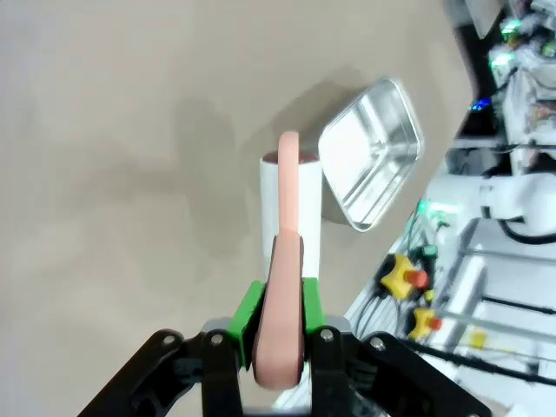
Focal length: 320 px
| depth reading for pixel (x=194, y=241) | 11.0 in. |
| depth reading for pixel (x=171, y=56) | 9.9 in. |
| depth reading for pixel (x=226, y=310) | 11.9 in. |
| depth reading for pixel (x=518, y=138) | 61.1 in. |
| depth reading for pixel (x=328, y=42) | 14.4 in. |
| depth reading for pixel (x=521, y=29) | 62.6 in. |
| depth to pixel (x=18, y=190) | 7.3 in. |
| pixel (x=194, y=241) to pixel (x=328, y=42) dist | 11.8 in. |
